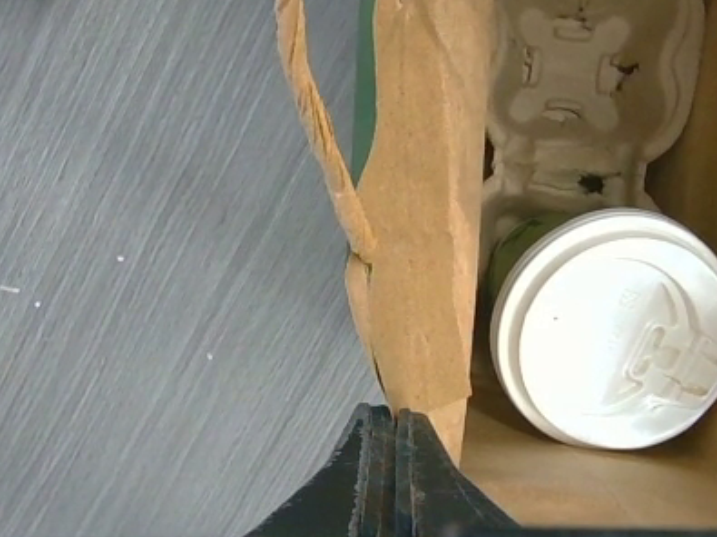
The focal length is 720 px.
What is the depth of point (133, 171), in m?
0.387
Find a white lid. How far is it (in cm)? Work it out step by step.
Location: (614, 320)
Edge pixels: (615, 211), (615, 449)
Span in the image = 449 - 211 = 238 px
Physical span ≈ 8.5 cm
Depth = focal length · physical span / span in the image = 720 · 8.5 / 238 = 25.7 cm
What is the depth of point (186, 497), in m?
0.418
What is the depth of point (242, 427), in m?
0.409
